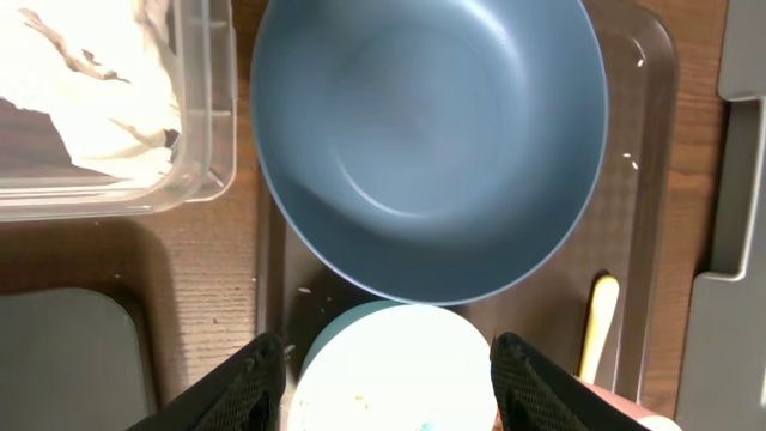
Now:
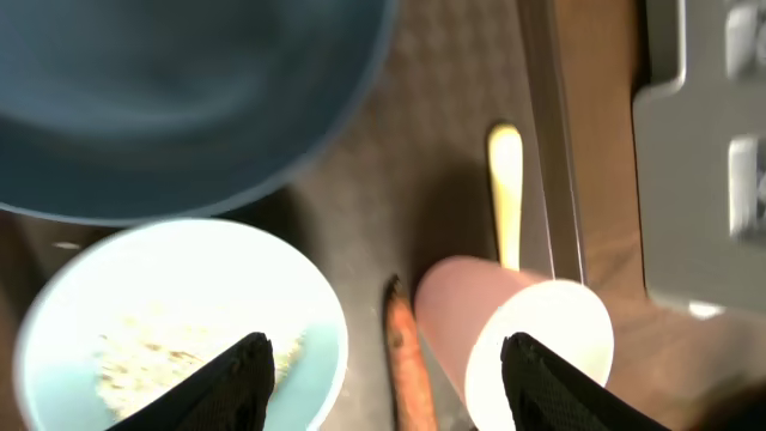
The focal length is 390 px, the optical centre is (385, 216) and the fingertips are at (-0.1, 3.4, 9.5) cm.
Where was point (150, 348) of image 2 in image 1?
[356, 399]
